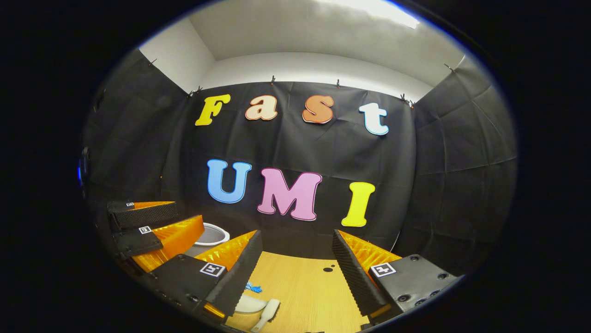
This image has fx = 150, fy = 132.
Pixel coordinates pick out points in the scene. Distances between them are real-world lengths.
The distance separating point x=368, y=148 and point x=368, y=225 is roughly 59.8 cm.
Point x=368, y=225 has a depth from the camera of 85.7 cm.
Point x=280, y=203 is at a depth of 92.2 cm.
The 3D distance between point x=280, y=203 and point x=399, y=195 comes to 83.7 cm.
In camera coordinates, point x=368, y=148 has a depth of 92.8 cm.
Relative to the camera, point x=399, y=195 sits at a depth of 85.0 cm.
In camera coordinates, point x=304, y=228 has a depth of 89.0 cm.
